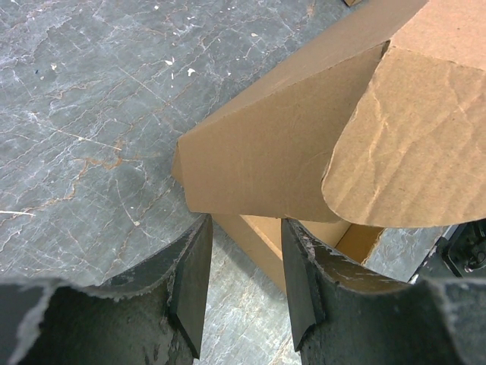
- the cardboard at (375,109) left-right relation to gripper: right
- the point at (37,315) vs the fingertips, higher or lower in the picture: lower
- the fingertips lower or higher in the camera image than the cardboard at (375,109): lower
